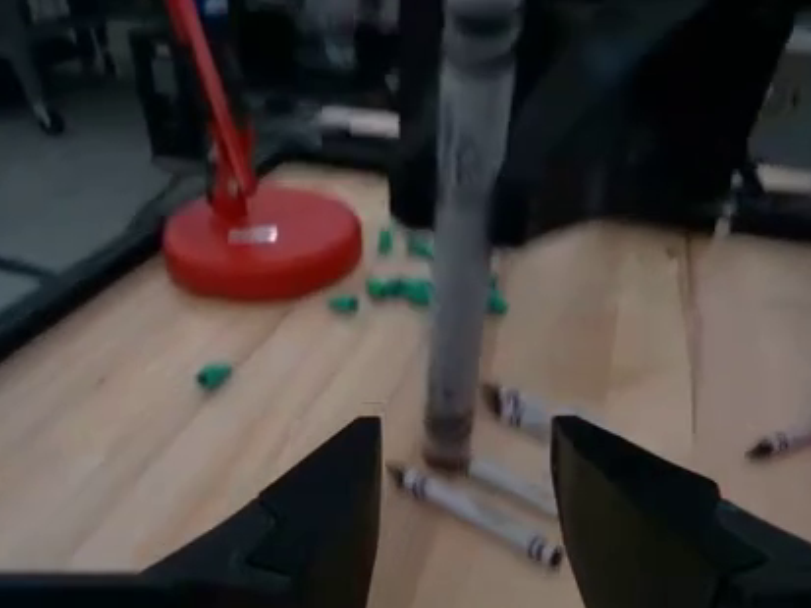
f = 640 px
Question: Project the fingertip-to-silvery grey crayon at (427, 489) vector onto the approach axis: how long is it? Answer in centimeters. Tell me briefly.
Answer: Around 16.6 centimeters forward.

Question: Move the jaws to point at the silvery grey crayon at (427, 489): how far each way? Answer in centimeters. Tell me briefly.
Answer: Just 0.8 centimeters left and 11.6 centimeters down.

